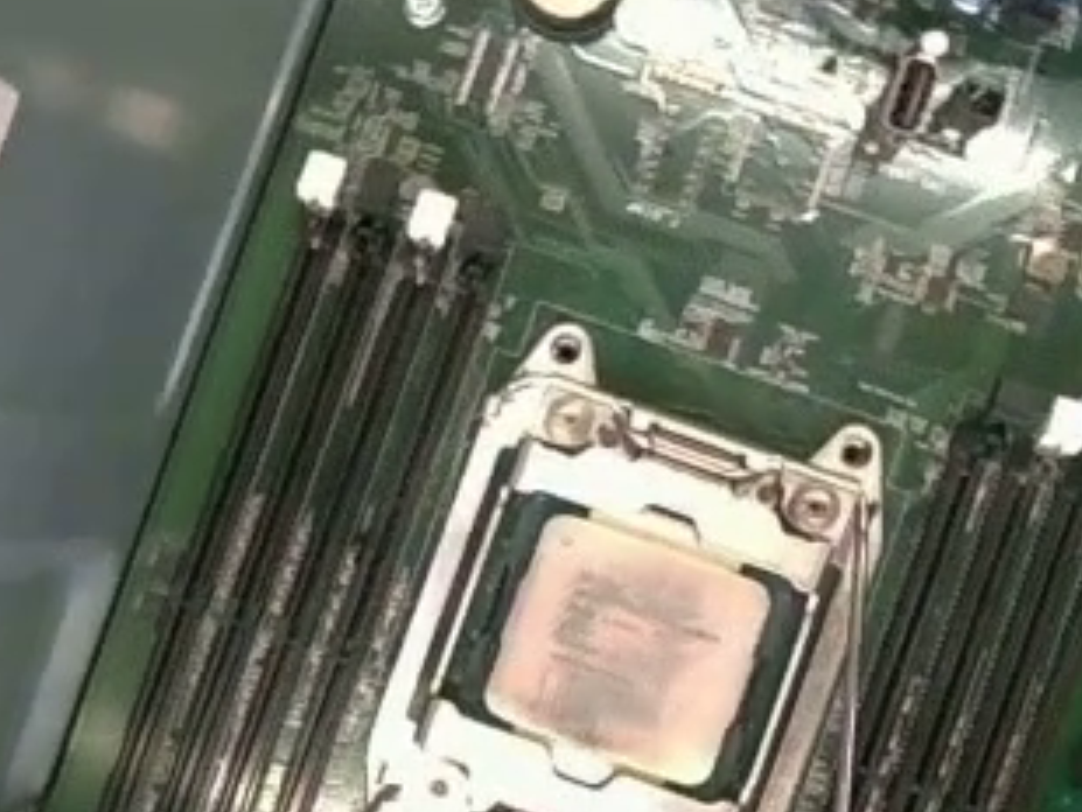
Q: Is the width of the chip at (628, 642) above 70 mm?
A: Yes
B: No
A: B
